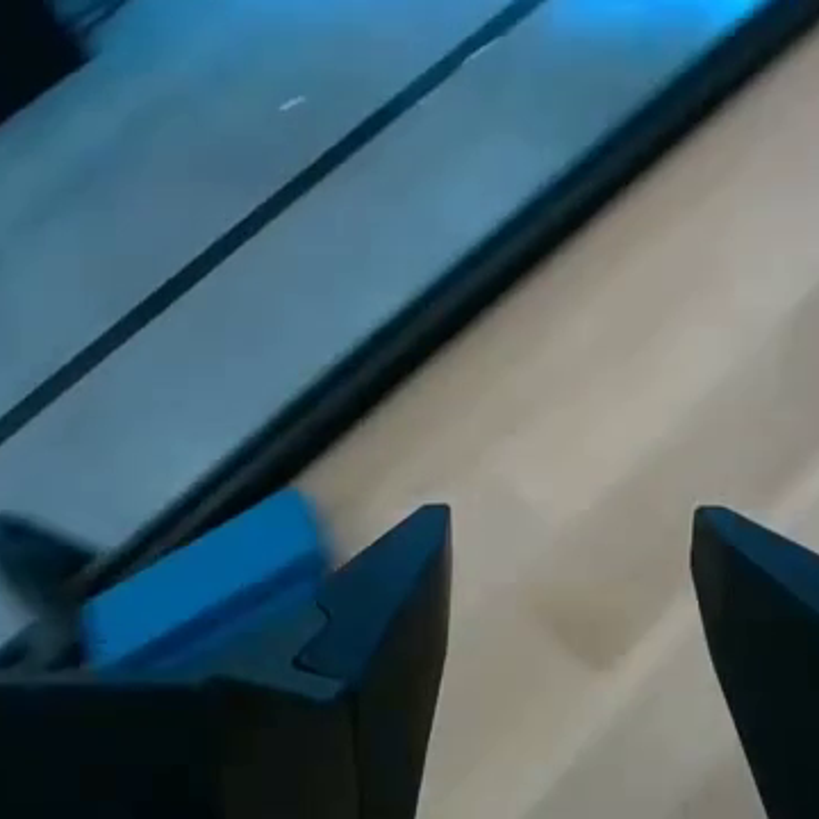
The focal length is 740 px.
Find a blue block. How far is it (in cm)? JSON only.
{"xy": [249, 569], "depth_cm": 26.6}
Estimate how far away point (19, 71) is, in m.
2.184
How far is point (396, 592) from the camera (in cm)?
7.6
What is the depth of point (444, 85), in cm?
178.4
